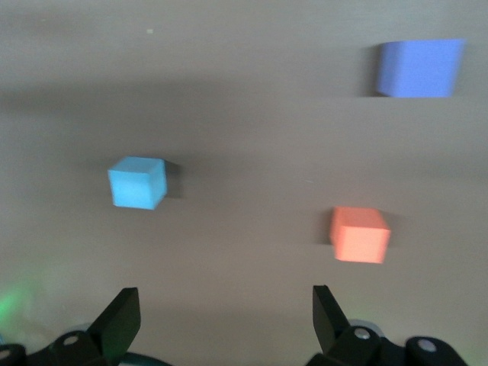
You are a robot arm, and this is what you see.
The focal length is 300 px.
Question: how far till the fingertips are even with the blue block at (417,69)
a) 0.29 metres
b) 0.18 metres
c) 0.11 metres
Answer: b

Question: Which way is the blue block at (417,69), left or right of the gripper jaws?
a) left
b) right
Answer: b

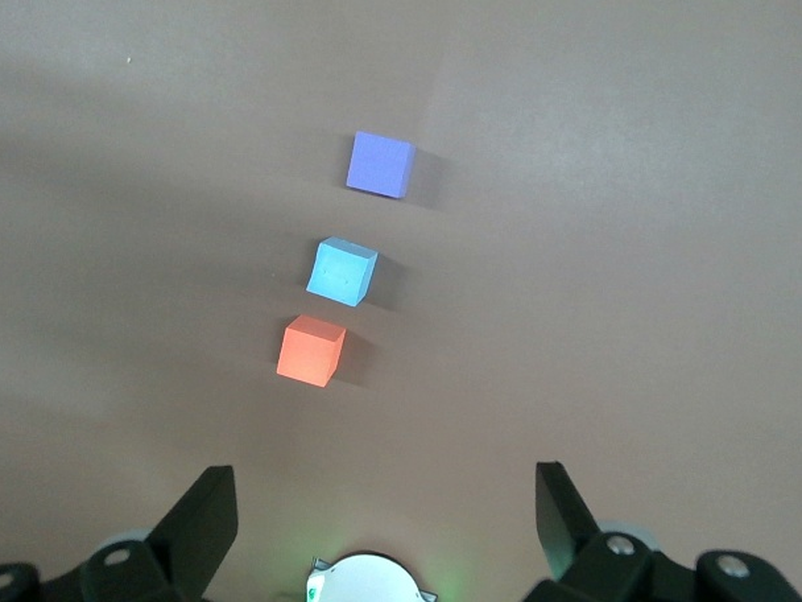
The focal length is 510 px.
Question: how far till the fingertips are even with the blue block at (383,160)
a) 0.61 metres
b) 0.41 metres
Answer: b

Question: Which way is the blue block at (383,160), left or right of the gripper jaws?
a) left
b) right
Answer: a

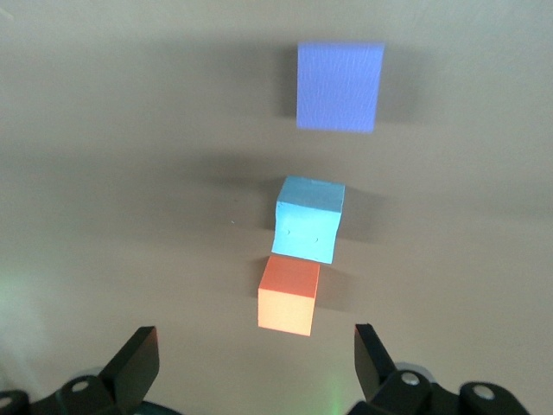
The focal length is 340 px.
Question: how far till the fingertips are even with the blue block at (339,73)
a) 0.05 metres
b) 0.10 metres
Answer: b

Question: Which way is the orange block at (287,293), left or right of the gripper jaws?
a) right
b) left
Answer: a

